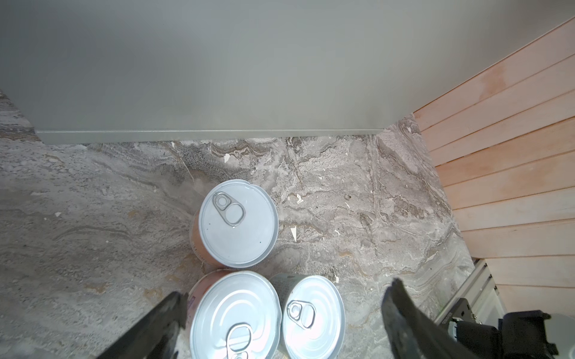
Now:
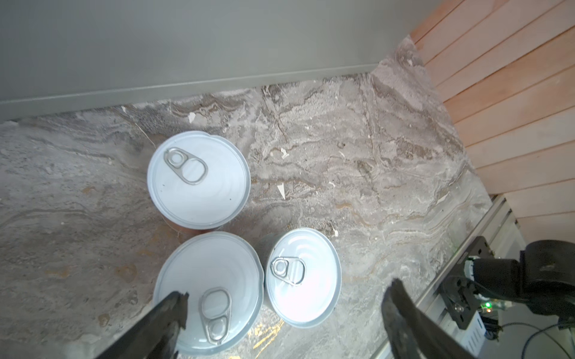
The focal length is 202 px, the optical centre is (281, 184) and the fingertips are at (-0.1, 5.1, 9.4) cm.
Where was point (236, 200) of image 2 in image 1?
[265, 244]
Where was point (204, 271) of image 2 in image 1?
[232, 306]
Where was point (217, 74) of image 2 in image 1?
[252, 123]
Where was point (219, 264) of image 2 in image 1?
[246, 301]
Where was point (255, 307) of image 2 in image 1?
[272, 345]
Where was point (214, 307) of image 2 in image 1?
[238, 342]
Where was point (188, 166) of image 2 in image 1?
[230, 209]
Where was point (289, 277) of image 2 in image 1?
[301, 320]
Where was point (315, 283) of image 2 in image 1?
[322, 329]
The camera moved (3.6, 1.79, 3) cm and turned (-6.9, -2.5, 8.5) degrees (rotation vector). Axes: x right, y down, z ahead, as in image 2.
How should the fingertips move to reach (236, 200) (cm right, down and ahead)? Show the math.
Match in image 1: (265, 244)
Lens distortion: small
Corrected for the turn = (265, 244) rotated by (6.9, 2.5, -8.5) degrees = (281, 219)
Parallax in x = 281 - 236 = 45 px
Pixels from centre = 281 - 281 = 0 px
Depth = (focal length × move right - pixels from centre × move ahead) / parallax = (202 × 3.6 - 0 × 3) / 45 = (727.2 - 0) / 45 = 727.2 / 45 = 16.2 cm
Right of the camera = (x - centre x) × depth / focal length = (236 - 281) × 16.2 / 202 = -3.6 cm
Down from the camera = (y - centre y) × depth / focal length = (200 - 184) × 16.2 / 202 = 1.3 cm
Offset = (right, down, depth) - fingertips = (-3.6, 1.3, 16.2) - (-0.1, 5.1, 9.4) = (-3.5, -3.8, 6.8) cm
Between the fingers? no
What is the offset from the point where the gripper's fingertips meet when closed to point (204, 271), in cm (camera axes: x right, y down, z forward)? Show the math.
Match in image 1: (232, 306)
Lens distortion: small
Corrected for the turn = (232, 306) rotated by (6.9, 2.5, -8.5) degrees = (259, 279)
Parallax in x = 259 - 204 = 55 px
Pixels from centre = 259 - 281 = -22 px
Depth = (focal length × move right - pixels from centre × move ahead) / parallax = (202 × 3.6 - (-22) × 3) / 55 = (727.2 - (-66)) / 55 = 793.2 / 55 = 14.4 cm
Right of the camera ≈ -5.5 cm
Down from the camera ≈ 5.7 cm
Offset = (right, down, depth) - fingertips = (-5.5, 5.7, 14.4) - (-0.1, 5.1, 9.4) = (-5.4, 0.6, 5.0) cm
Between the fingers? no
